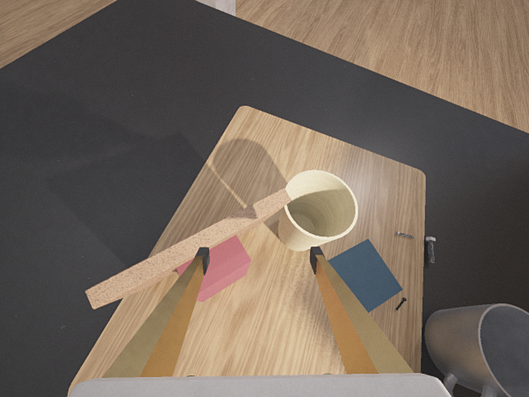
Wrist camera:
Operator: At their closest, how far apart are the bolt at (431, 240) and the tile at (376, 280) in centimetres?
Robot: 6.5 centimetres.
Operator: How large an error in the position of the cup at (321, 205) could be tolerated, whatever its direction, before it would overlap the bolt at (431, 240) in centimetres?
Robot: 17.6 centimetres.
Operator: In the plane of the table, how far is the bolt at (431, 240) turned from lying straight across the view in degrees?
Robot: 74 degrees.
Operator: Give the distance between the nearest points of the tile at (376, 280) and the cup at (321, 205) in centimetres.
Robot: 2.8 centimetres.
